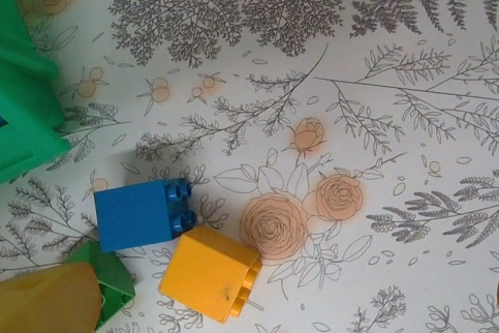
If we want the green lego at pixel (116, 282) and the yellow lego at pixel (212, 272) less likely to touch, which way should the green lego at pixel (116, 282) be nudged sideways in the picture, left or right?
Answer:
left
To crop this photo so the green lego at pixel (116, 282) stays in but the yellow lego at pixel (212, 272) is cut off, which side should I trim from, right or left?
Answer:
right
